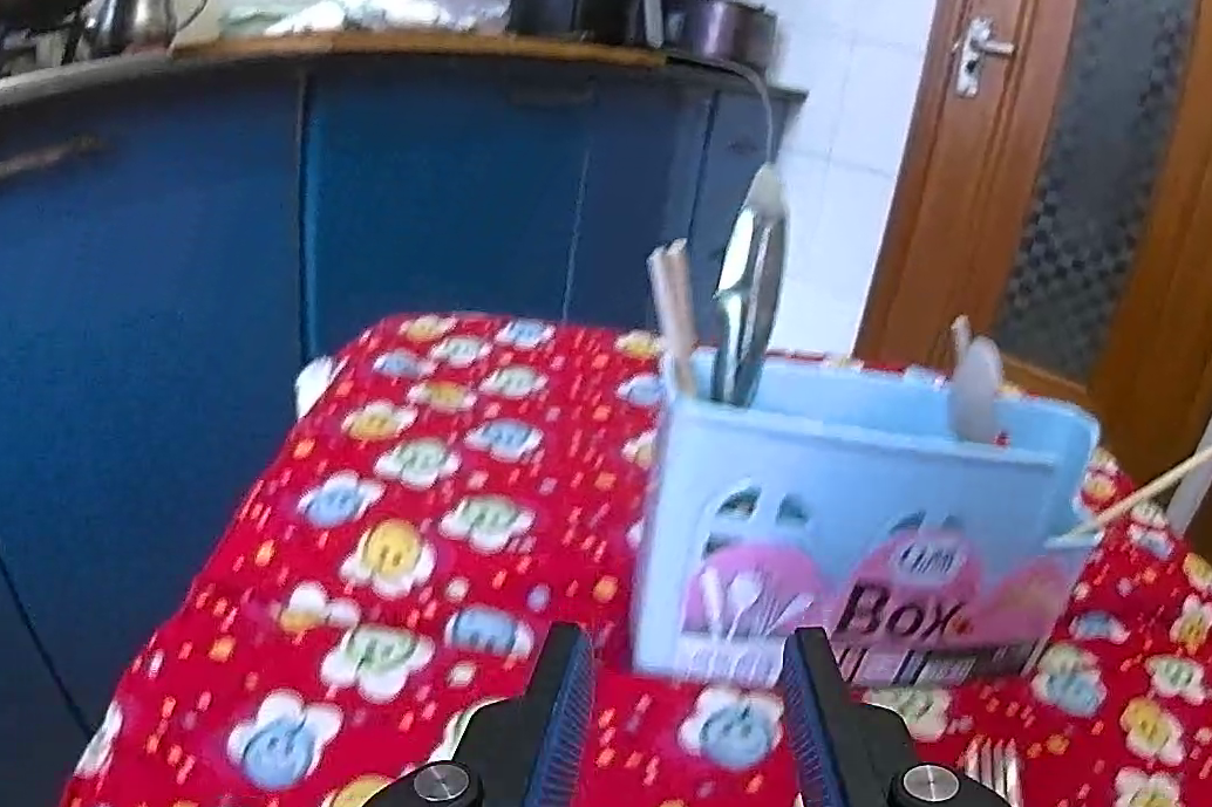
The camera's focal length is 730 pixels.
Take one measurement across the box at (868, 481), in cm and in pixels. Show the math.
Real size ≈ 11.5 cm
Endpoints: (856, 656), (876, 371)
Size in the image = √((876 − 856)² + (656 − 371)²) = 286 px
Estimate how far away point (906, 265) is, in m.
1.545
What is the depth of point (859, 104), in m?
1.470
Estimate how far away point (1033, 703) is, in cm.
27.9
